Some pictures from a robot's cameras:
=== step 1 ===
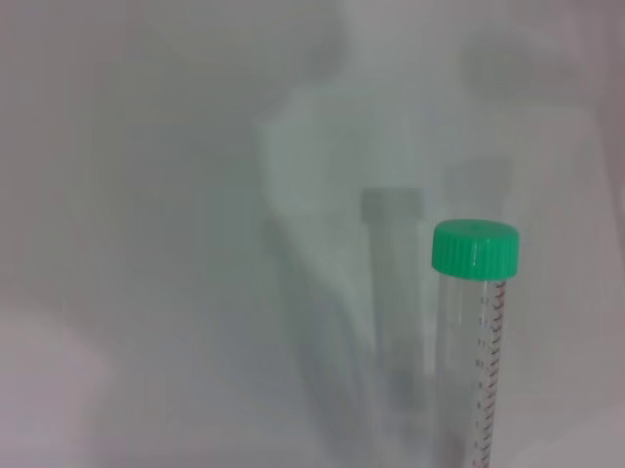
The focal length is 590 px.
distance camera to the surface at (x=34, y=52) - 17.4 cm
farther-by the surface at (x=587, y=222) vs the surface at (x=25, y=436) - 3.6 cm
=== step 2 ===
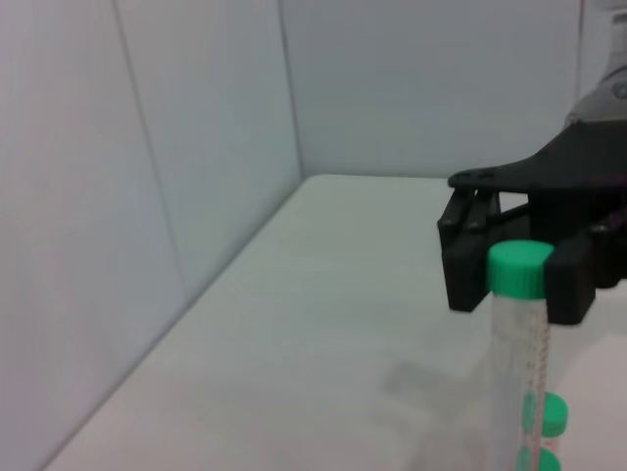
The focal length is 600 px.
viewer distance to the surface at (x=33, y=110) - 41.2 cm
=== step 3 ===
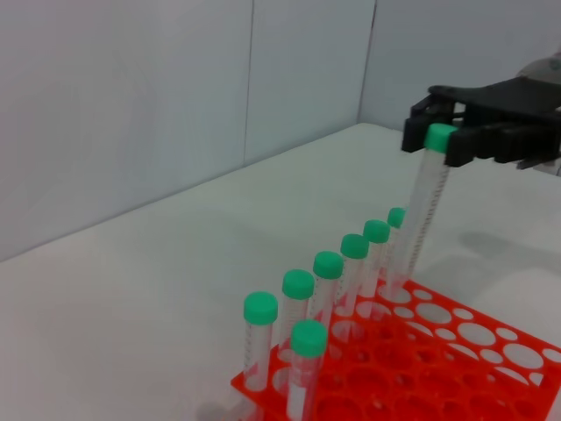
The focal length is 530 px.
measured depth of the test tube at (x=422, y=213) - 41.7 cm
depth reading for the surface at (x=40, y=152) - 53.7 cm
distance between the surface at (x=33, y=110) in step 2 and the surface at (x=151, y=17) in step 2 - 17.2 cm
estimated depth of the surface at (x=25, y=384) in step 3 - 40.4 cm
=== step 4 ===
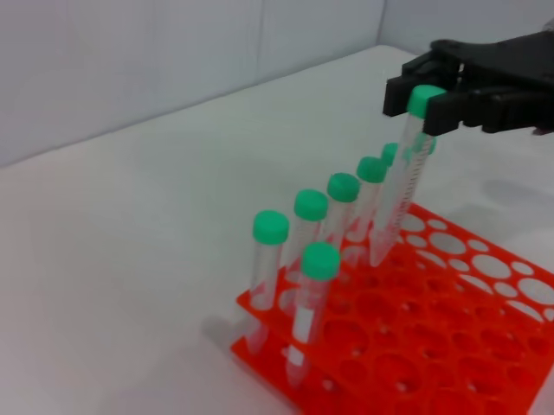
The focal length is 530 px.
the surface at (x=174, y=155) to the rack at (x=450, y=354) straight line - 36.4 cm
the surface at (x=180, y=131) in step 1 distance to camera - 18.3 cm
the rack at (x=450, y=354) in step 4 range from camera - 33.3 cm
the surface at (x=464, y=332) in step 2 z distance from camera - 54.1 cm
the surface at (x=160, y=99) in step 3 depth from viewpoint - 64.2 cm
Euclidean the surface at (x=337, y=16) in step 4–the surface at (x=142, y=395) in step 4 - 73.1 cm
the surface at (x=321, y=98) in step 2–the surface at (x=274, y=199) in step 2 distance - 16.9 cm
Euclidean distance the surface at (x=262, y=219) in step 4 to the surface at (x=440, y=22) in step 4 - 81.0 cm
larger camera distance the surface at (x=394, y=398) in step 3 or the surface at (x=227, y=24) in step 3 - The surface at (x=227, y=24) in step 3
